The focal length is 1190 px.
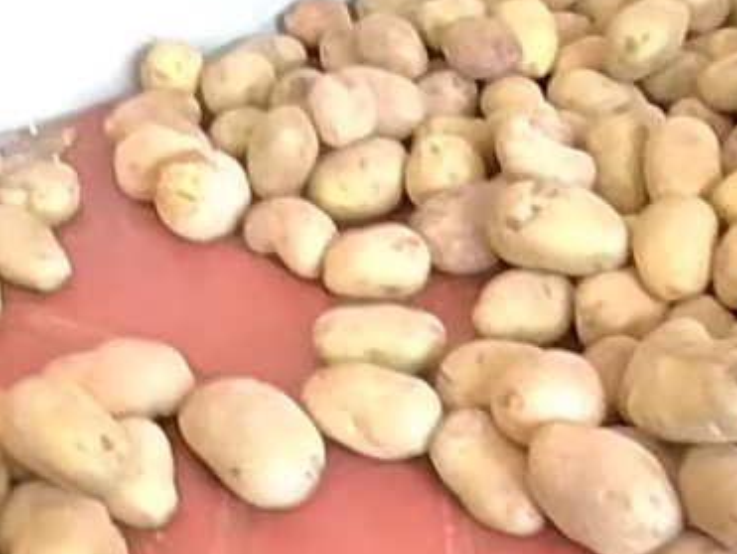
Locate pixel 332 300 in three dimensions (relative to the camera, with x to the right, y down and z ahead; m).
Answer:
(-0.024, 0.016, 0.810)

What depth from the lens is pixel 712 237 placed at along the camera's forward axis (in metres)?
0.709

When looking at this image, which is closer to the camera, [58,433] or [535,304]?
[58,433]

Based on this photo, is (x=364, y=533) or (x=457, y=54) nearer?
(x=364, y=533)

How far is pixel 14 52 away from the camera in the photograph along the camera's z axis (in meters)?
0.963

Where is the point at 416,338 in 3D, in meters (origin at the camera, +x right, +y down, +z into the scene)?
(0.029, 0.038, 0.728)

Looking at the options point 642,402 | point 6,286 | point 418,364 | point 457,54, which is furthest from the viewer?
point 457,54

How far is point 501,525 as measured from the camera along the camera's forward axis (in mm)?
634

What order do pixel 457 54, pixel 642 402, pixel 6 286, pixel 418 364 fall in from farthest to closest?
pixel 457 54 > pixel 6 286 > pixel 418 364 > pixel 642 402

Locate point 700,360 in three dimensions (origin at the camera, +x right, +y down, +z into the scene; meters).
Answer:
(0.168, 0.042, 0.594)

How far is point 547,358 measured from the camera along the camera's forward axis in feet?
2.173

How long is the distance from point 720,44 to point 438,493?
48.2 centimetres

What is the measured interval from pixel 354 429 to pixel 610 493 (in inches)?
6.16

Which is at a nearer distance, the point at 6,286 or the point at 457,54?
the point at 6,286

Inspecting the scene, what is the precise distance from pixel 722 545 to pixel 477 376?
172mm

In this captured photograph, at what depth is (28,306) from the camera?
0.831 meters

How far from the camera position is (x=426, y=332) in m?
0.730

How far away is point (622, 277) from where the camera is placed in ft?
2.374

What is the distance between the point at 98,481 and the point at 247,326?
200mm

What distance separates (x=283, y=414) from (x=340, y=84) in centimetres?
28.2

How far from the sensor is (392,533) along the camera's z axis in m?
0.661

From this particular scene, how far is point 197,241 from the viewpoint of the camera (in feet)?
2.800

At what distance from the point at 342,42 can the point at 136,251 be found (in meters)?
0.250
